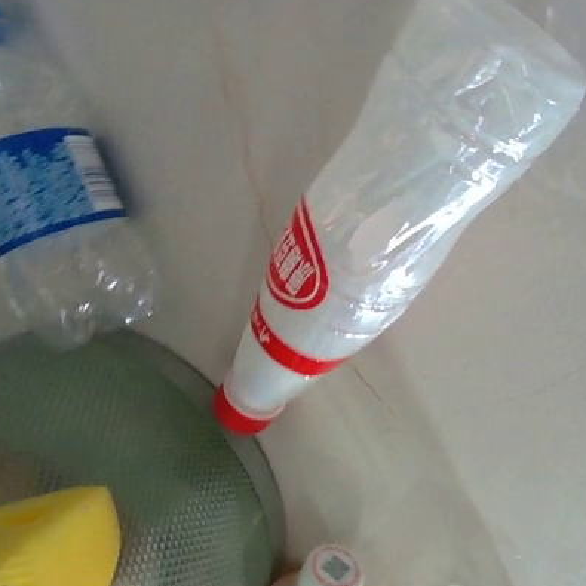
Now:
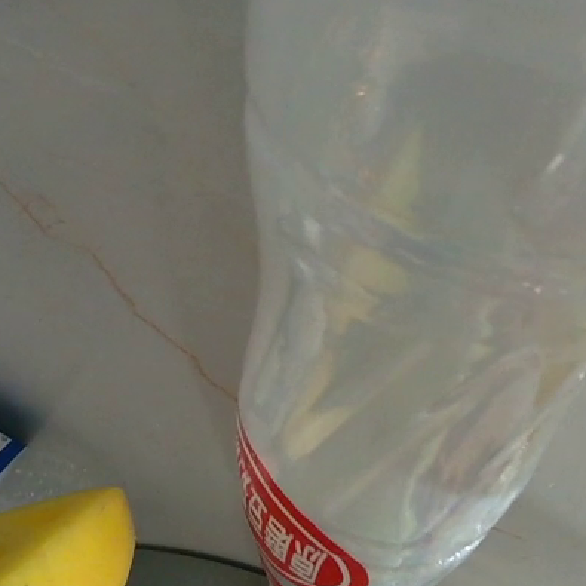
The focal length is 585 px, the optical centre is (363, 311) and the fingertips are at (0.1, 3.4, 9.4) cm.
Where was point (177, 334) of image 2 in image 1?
[263, 176]
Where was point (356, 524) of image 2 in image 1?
[338, 253]
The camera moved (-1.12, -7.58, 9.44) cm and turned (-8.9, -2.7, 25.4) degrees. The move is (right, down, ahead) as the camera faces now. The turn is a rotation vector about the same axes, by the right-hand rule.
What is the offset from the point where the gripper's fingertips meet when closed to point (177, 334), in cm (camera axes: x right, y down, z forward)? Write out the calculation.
In image 1: (263, 176)
Lens distortion: small
With the camera's turn undone = (263, 176) rotated by (8.9, 2.7, -25.4) degrees = (217, 134)
Parallax in y = 134 - 334 = -200 px
Pixels from centre = 134 - 311 = -177 px
Depth = (focal length * move down - pixels from centre * move ahead) / parallax = (585 * (-7.58) - (-177) * 9.44) / (-200) = (-4434.3 - (-1670.88)) / (-200) = -2763.42 / (-200) = 13.8 cm
Right of the camera = (x - centre x) * depth / focal length = (177 - 363) * 13.8 / 585 = -4.4 cm
Down from the camera = (y - centre y) * depth / focal length = (334 - 311) * 13.8 / 585 = 0.5 cm
Offset = (right, down, depth) - fingertips = (-4.4, 0.5, 13.8) - (0.1, 3.4, 9.4) = (-4.5, -2.9, 4.4) cm
Between the fingers? no
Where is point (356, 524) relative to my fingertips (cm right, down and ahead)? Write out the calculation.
In image 1: (338, 253)
Lens distortion: small
With the camera's turn undone = (338, 253) rotated by (8.9, 2.7, -25.4) degrees = (321, 173)
Parallax in y = 173 - 524 = -351 px
Pixels from centre = 173 - 311 = -138 px
Depth = (focal length * move down - pixels from centre * move ahead) / parallax = (585 * (-7.58) - (-138) * 9.44) / (-351) = (-4434.3 - (-1302.72)) / (-351) = -3131.58 / (-351) = 8.9 cm
Right of the camera = (x - centre x) * depth / focal length = (356 - 363) * 8.9 / 585 = -0.1 cm
Down from the camera = (y - centre y) * depth / focal length = (524 - 311) * 8.9 / 585 = 3.2 cm
Offset = (right, down, depth) - fingertips = (-0.1, 3.2, 8.9) - (0.1, 3.4, 9.4) = (-0.2, -0.2, -0.5) cm
Between the fingers? yes
